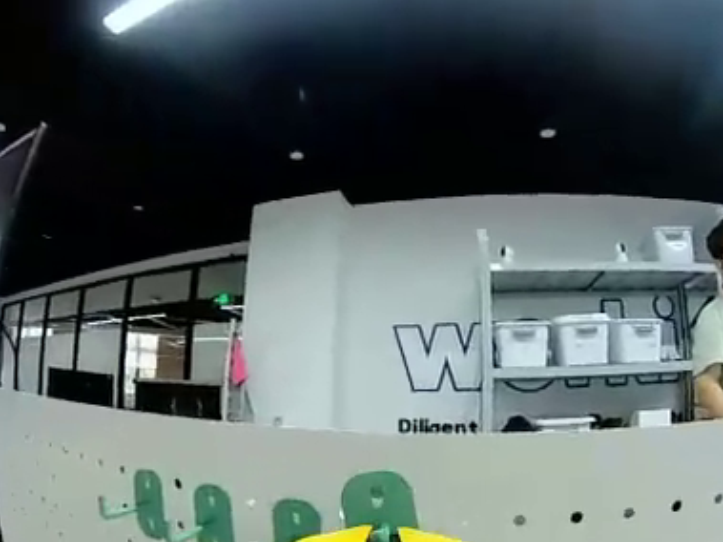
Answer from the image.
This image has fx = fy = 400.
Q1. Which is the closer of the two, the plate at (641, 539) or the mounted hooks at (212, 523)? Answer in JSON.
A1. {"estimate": "plate"}

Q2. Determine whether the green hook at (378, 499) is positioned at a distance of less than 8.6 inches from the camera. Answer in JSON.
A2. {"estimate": true}

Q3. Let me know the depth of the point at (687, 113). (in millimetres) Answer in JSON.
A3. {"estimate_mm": 1778}

